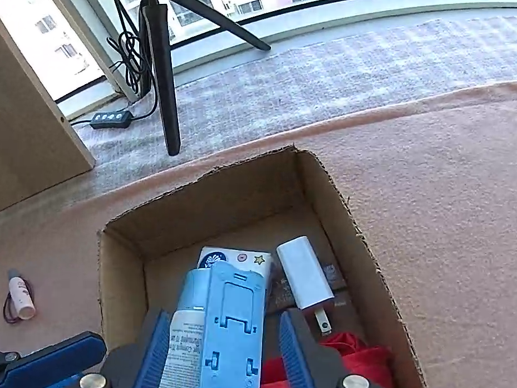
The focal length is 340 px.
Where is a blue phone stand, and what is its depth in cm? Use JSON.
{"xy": [230, 334], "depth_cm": 18.2}
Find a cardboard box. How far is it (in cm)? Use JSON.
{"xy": [210, 211], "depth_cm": 26.3}
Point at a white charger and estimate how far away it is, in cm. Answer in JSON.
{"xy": [305, 281], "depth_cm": 20.2}
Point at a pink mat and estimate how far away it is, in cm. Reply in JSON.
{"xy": [499, 262], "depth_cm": 19.8}
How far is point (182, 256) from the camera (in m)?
0.29
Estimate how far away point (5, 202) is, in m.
0.42
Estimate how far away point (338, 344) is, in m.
0.18
